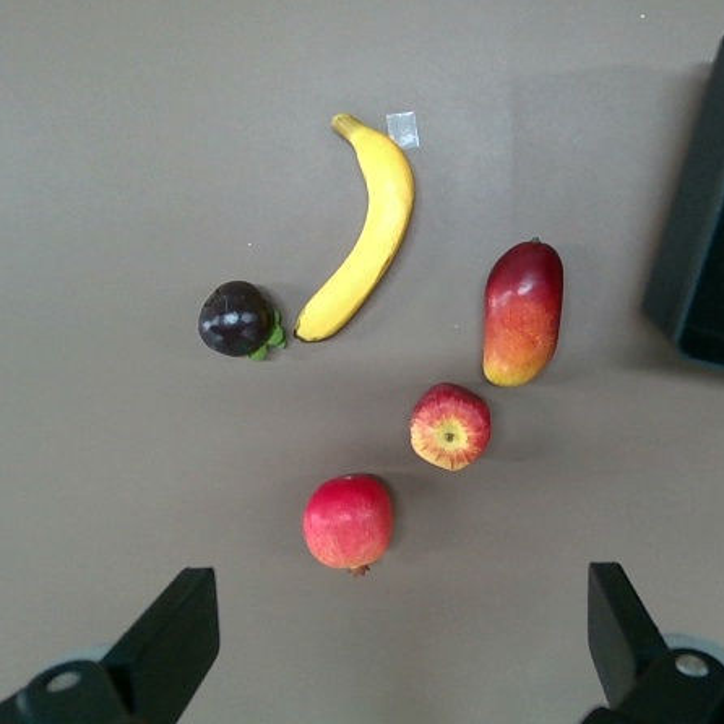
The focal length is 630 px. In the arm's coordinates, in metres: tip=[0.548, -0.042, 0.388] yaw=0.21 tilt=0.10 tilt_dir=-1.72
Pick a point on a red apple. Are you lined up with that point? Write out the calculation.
Red apple: pixel (450, 424)
Where the gripper would land: (450, 332)
Error right in the image ≈ 0.001 m
Error up in the image ≈ -0.066 m
Image right, in the arm's axes = (cos(yaw), sin(yaw)) = (cos(0.21), sin(0.21)) = (0.978, 0.208)
Image up, in the arm's axes = (-sin(yaw), cos(yaw)) = (-0.208, 0.978)
Move = error right · image right + error up · image up = 0.001 · (0.978, 0.208) + (-0.066) · (-0.208, 0.978) = (0.015, -0.064) m
New position = tip + move = (0.548, -0.042) + (0.015, -0.064) = (0.563, -0.106) m
Length of the move = √(0.015² + (-0.064)²) = 0.066 m
Lined up (within 0.02 m)? 0.066 ≥ 0.02, so no
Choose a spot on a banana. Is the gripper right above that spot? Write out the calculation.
Banana: pixel (349, 286)
Where the gripper would land: (450, 332)
Error right in the image ≈ -0.079 m
Error up in the image ≈ 0.045 m
Image right, in the arm's axes = (cos(yaw), sin(yaw)) = (cos(0.21), sin(0.21)) = (0.978, 0.208)
Image up, in the arm's axes = (-sin(yaw), cos(yaw)) = (-0.208, 0.978)
Move = error right · image right + error up · image up = -0.079 · (0.978, 0.208) + 0.045 · (-0.208, 0.978) = (-0.087, 0.028) m
New position = tip + move = (0.548, -0.042) + (-0.087, 0.028) = (0.461, -0.014) m
Length of the move = √((-0.087)² + 0.028²) = 0.091 m
Lined up (within 0.02 m)? 0.091 ≥ 0.02, so no
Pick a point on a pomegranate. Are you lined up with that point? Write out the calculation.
Pomegranate: pixel (349, 517)
Where the gripper would land: (450, 332)
Error right in the image ≈ -0.083 m
Error up in the image ≈ -0.145 m
Image right, in the arm's axes = (cos(yaw), sin(yaw)) = (cos(0.21), sin(0.21)) = (0.978, 0.208)
Image up, in the arm's axes = (-sin(yaw), cos(yaw)) = (-0.208, 0.978)
Move = error right · image right + error up · image up = -0.083 · (0.978, 0.208) + (-0.145) · (-0.208, 0.978) = (-0.051, -0.159) m
New position = tip + move = (0.548, -0.042) + (-0.051, -0.159) = (0.497, -0.201) m
Length of the move = √((-0.051)² + (-0.159)²) = 0.167 m
Lined up (within 0.02 m)? 0.167 ≥ 0.02, so no
